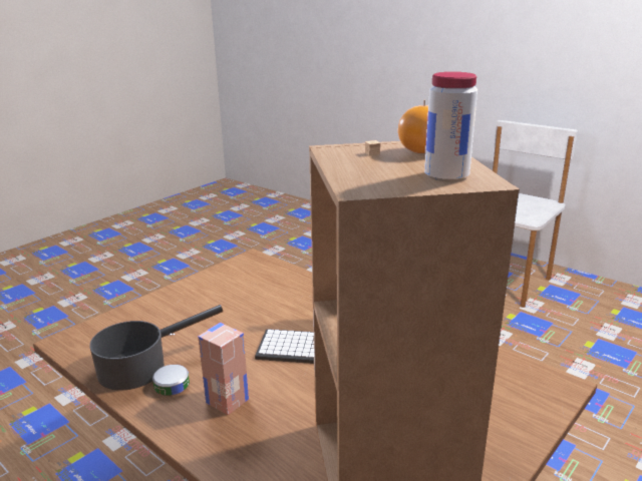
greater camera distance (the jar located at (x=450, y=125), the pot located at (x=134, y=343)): pot
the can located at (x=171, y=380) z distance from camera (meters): 1.39
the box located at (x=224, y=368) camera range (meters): 1.27
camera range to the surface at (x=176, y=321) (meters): 1.70
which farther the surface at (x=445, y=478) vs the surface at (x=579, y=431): surface at (x=579, y=431)
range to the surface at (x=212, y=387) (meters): 1.32
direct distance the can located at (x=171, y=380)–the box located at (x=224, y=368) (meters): 0.19
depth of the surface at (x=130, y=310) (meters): 1.76
